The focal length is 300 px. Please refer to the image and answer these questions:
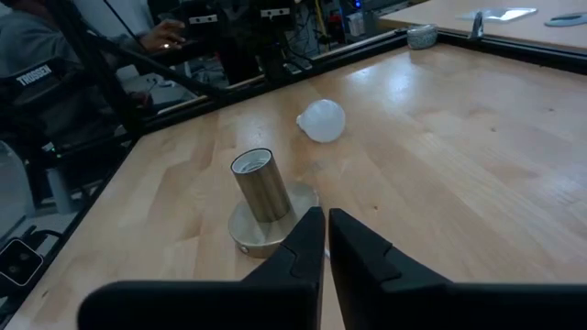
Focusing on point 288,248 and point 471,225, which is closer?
point 288,248

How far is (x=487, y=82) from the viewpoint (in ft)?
1.457

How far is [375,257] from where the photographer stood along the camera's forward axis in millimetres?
68

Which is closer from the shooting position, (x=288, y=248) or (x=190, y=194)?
(x=288, y=248)

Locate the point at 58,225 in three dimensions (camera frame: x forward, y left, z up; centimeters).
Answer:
(45.8, 36.9, -9.1)

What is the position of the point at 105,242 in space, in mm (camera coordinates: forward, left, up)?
(384, 247, -99)

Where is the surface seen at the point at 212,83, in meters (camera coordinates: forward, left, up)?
(0.756, 0.211, 0.211)

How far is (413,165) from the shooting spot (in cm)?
33.6

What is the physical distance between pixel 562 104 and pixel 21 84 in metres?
0.928

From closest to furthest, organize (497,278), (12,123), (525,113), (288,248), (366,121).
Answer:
(288,248)
(497,278)
(525,113)
(366,121)
(12,123)

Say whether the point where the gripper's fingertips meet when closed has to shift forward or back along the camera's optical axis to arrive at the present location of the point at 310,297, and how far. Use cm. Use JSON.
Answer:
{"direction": "back", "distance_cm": 7.3}

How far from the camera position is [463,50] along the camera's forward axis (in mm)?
578

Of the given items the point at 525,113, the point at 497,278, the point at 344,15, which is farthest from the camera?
the point at 344,15

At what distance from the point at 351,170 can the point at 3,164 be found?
2.527 ft

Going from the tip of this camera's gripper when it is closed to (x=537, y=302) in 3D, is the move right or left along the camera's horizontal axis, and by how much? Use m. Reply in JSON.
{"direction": "right", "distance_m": 0.018}

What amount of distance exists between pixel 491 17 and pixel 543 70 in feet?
1.157

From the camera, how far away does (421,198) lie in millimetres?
290

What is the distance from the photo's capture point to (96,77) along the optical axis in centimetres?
62.3

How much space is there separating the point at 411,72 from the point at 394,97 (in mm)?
106

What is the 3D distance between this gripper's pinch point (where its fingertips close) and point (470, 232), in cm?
19.3

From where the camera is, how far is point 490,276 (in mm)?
210

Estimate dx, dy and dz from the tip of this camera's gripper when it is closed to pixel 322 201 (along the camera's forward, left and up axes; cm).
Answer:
(22.1, -1.9, -2.0)

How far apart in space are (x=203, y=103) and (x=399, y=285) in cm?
74.4

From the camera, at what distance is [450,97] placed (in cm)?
43.8

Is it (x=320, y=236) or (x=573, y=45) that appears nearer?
(x=320, y=236)

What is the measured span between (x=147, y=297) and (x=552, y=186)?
0.328 metres

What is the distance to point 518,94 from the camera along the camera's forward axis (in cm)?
39.1
